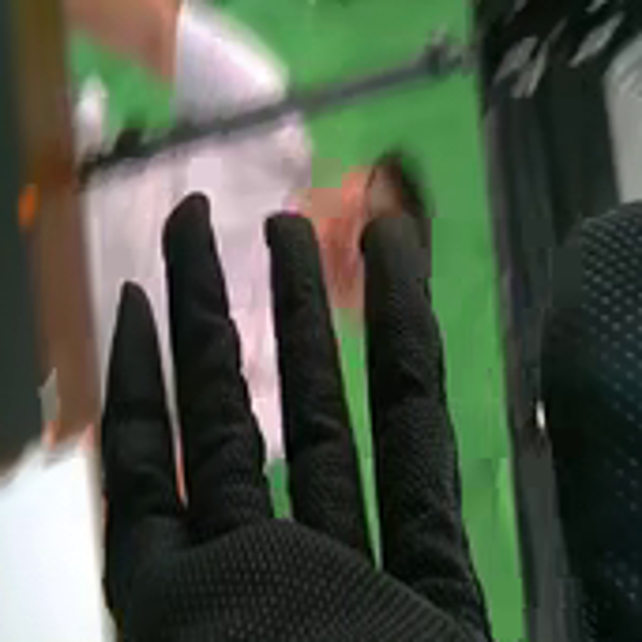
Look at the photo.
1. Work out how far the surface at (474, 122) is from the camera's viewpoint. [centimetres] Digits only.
159.3
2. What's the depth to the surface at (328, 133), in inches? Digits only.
60.0
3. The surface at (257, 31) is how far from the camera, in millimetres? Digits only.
1422
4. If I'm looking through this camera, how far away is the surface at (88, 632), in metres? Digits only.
0.355
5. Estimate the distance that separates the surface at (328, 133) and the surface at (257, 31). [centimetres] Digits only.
31.3
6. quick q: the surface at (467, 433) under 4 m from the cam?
Yes
